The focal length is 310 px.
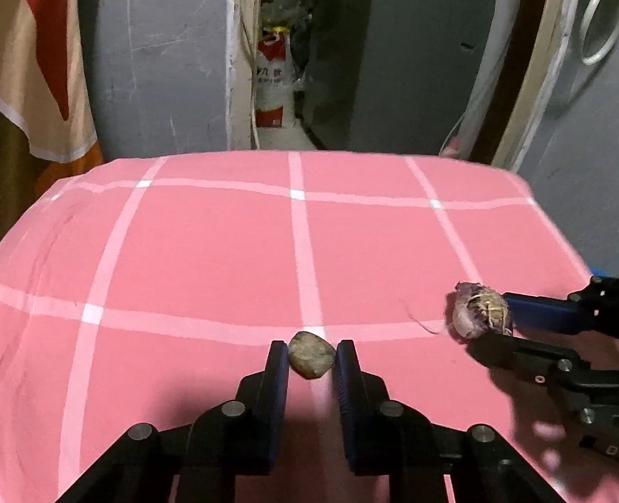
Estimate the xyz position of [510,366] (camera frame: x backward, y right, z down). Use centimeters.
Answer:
(-11.4, 9.5, 5.2)

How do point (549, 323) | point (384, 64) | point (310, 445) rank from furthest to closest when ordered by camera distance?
point (384, 64), point (549, 323), point (310, 445)

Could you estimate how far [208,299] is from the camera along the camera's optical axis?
13.8cm

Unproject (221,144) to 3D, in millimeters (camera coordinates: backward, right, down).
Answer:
(-536, -165, -203)

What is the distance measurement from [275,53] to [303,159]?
1244 mm

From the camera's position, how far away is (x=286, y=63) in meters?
1.210

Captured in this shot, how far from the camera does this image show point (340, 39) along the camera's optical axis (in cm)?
86.5

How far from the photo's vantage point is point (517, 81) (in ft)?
1.916

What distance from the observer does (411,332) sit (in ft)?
0.466

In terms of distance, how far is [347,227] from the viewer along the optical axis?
19.1cm

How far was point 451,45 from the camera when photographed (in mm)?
773

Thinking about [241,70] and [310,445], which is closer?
[310,445]

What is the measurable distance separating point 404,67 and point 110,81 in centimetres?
82.4

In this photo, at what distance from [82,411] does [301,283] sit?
12.2cm

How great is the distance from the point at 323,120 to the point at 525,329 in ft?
3.830

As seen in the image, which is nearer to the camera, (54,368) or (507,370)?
(54,368)

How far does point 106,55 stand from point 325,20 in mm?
900

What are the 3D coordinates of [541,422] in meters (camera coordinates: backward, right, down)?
(-0.102, 0.118, 0.084)

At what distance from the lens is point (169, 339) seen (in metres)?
0.118

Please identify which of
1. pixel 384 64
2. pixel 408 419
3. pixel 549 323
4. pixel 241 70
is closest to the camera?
pixel 408 419

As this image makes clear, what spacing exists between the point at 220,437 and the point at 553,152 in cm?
98.8

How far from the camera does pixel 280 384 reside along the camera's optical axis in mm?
91
